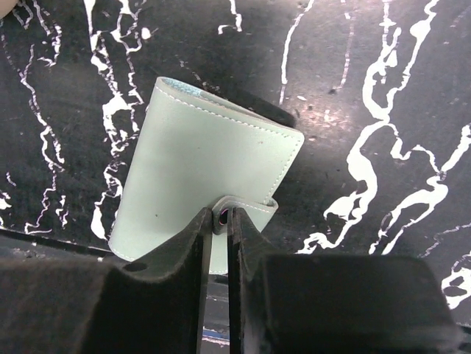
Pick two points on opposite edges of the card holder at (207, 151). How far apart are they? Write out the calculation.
Actual size ~ 7.8 cm
Edge pixels: (132, 162), (272, 215)
Apparent size = sqrt((272 - 132)**2 + (215 - 162)**2) = 150 px
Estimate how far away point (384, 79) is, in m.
0.14
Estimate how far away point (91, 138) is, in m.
0.16
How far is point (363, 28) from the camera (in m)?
0.13
